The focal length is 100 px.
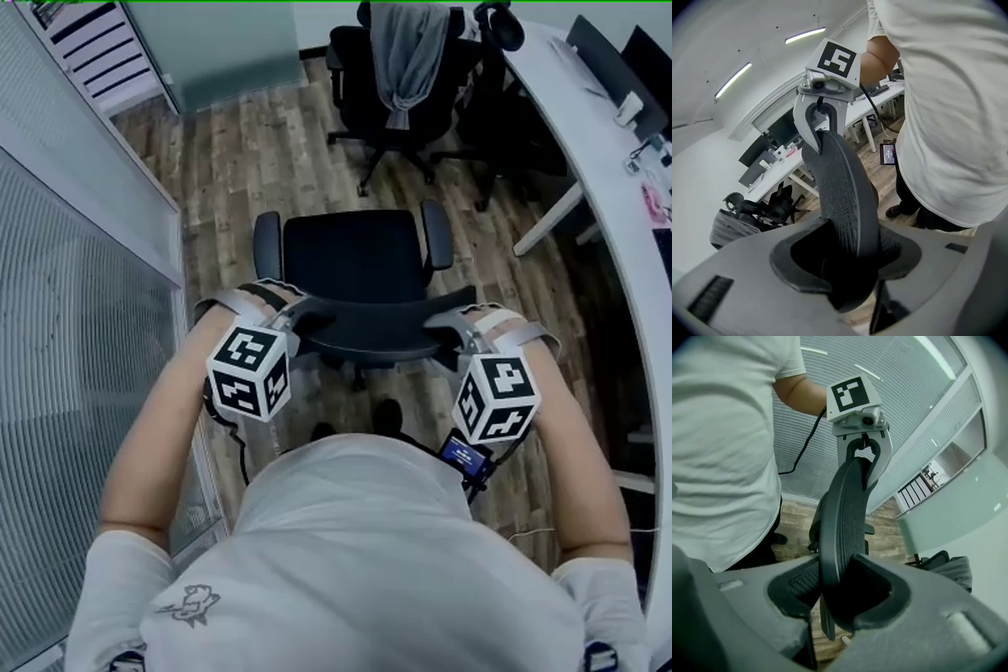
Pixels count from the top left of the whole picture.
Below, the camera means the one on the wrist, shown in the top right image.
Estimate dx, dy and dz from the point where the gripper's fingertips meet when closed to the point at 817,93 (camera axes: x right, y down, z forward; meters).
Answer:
(-0.056, -0.188, 0.042)

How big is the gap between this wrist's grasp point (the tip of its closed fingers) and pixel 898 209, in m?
1.225

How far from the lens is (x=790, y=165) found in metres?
1.253

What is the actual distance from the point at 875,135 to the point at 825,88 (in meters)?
2.264

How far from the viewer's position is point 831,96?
0.527 ft

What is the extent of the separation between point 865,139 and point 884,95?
102.1 centimetres

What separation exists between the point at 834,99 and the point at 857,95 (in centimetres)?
197.6

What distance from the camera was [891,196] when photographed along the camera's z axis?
123.1 cm

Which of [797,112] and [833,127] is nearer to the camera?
[797,112]

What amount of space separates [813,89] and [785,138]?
1501 mm

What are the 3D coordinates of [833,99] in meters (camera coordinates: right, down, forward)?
(-0.013, -0.131, 0.167)

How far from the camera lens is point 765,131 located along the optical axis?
3.938 m

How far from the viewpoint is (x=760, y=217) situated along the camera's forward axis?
1.086 meters

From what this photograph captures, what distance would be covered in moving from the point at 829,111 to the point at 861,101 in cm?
178.2

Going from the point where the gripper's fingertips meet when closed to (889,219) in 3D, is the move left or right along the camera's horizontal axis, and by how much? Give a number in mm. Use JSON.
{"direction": "right", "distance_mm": 614}

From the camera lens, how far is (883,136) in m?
2.028

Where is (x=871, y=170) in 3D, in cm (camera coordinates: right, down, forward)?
(52.9, 5.0, 162.8)

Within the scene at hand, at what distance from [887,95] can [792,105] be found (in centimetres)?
433.6

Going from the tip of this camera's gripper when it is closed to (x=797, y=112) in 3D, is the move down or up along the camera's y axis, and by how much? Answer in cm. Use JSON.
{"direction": "up", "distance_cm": 15.1}

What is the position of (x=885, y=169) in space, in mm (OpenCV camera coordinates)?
(741, 15, 1513)

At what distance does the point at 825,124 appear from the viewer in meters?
1.567

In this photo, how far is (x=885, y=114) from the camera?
2.381 meters

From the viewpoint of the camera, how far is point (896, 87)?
4.738 feet

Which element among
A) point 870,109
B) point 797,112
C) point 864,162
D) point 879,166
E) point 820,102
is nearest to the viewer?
point 797,112

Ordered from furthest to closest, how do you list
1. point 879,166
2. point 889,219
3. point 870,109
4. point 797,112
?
point 879,166, point 870,109, point 889,219, point 797,112

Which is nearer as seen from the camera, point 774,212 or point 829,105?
point 829,105

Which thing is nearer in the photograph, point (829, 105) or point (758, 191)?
point (829, 105)
